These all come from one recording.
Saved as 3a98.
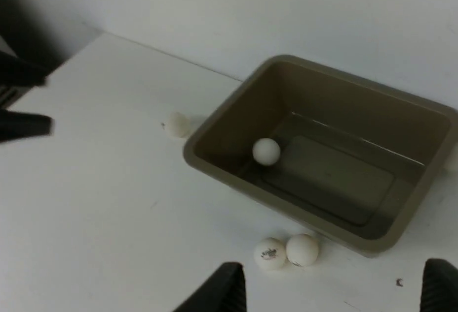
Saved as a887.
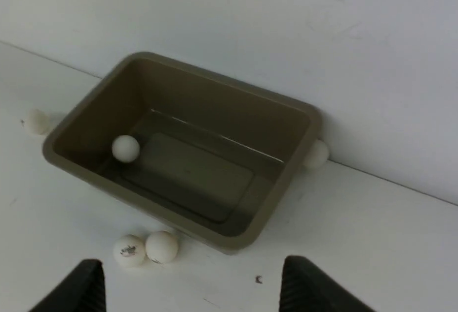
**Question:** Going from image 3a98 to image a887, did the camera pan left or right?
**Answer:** right

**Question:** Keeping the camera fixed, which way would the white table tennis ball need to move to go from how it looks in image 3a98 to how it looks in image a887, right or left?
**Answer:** left

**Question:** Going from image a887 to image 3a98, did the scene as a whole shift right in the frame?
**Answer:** yes

